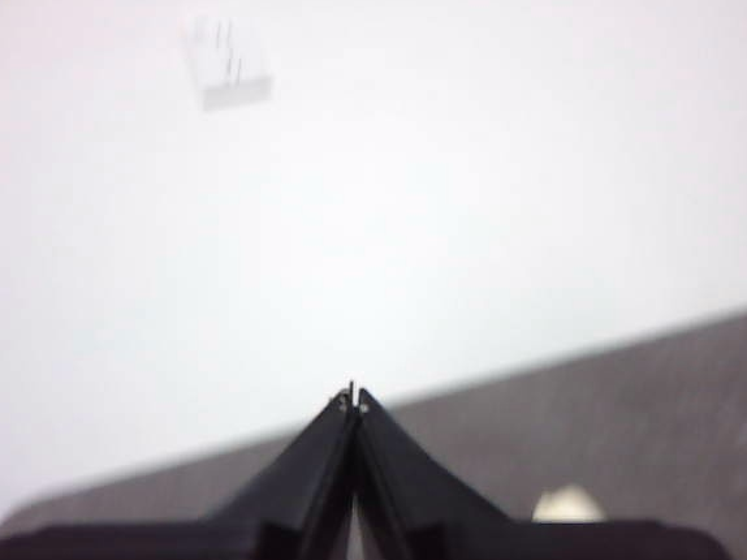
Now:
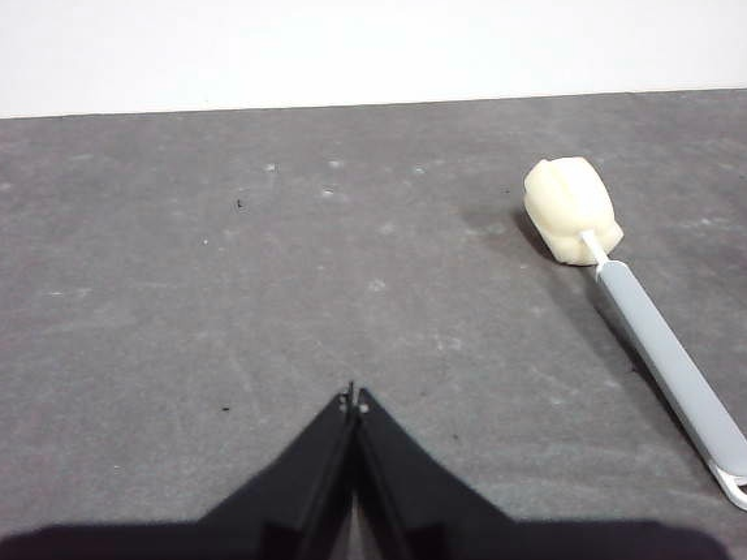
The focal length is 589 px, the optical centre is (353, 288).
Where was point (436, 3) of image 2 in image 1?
[413, 322]
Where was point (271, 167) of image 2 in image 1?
hidden
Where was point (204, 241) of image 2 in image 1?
out of view
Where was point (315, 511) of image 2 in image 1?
on the gripper
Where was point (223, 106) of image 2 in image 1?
[248, 441]
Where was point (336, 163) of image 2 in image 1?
hidden
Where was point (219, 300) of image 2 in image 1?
out of view
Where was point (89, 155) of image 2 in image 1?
hidden
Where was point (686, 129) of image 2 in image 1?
[657, 391]
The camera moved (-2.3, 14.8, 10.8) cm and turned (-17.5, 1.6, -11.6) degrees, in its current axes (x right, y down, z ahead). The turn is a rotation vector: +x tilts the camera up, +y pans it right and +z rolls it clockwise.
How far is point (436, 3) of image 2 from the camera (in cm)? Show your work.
In image 1: (413, 322)
Lens distortion: small
Without the rotation = (413, 322) rotated by (17.5, -1.6, 11.6) degrees = (408, 151)
Shift in y = 151 - 3 = 148 px
Pixels from centre = 151 - 288 = -137 px
Depth = (focal length × move down - pixels from centre × move ahead) / shift = (589 × 14.8 - (-137) × 10.8) / 148 = (8717.2 - (-1479.6)) / 148 = 10196.8 / 148 = 68.9 cm
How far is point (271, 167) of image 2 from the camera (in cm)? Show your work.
In image 1: hidden, so can't triangulate
Depth by eye ≈ 58.3 cm
